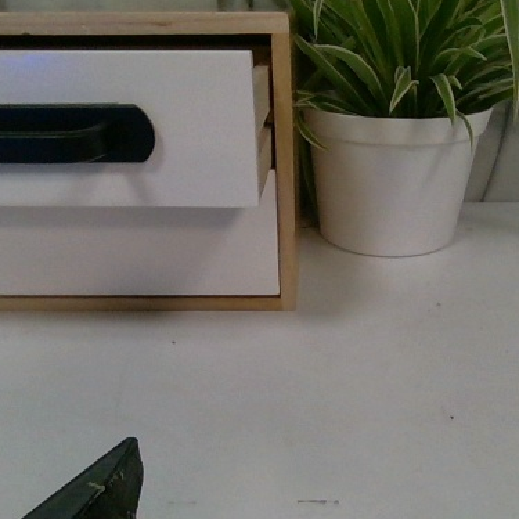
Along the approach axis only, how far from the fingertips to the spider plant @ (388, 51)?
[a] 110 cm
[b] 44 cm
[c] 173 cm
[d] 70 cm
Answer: b
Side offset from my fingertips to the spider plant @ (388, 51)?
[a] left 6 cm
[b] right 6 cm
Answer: b
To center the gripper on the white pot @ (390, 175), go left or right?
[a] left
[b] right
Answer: b
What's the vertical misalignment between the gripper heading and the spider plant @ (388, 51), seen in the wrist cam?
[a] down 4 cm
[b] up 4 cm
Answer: b
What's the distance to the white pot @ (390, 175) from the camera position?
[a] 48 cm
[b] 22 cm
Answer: a
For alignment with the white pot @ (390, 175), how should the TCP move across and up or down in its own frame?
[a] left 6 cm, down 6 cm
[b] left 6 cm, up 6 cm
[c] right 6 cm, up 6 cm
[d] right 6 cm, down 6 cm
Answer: d
